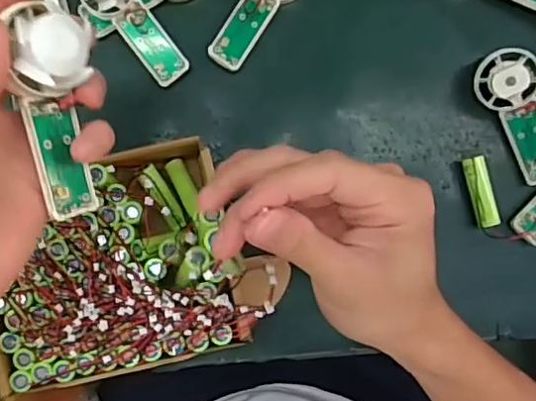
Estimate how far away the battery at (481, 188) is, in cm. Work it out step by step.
Edge pixels: (471, 157), (491, 230)
Physical size: about 5.3 cm
Size in pixels = sqrt((491 - 471)^2 + (230 - 157)^2) = 76 px
Focal length: about 570 px
Distance from the camera = focal length * physical size / size in pixels = 570 * 5.3 / 76 = 39.8 cm
